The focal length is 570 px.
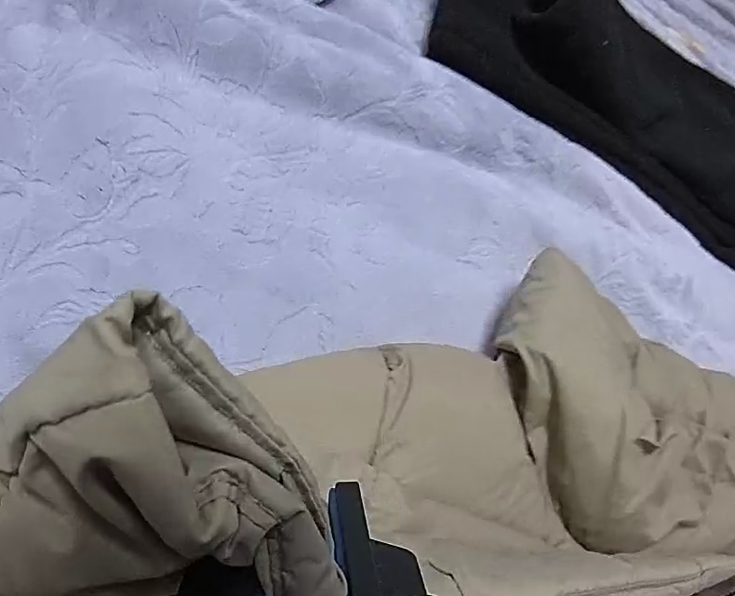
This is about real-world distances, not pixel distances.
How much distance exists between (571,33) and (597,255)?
17.5 cm

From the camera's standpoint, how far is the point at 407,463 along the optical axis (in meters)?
0.21

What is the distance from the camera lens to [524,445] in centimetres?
23.8

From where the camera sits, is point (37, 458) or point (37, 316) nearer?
point (37, 458)

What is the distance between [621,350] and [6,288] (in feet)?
0.94

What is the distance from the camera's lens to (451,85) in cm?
35.6

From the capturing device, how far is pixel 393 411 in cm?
21.8

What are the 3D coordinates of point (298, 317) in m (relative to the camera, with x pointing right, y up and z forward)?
(-0.032, -0.009, 0.262)

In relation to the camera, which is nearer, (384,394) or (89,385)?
(89,385)

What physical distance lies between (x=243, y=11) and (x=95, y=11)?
89mm

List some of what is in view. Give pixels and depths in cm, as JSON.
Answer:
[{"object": "black garment", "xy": [605, 88], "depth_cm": 41.3}, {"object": "beige puffer jacket", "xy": [484, 509], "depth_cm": 21.9}]

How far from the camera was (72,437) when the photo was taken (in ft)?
0.22

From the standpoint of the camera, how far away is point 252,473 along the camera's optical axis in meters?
0.08

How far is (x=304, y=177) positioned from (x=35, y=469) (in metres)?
0.25

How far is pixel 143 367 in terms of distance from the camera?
7.6cm

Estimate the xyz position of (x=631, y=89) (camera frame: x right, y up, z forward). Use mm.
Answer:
(229, 181, 434)

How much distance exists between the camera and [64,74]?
0.842 feet

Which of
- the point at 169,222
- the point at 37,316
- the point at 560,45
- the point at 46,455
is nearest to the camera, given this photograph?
the point at 46,455
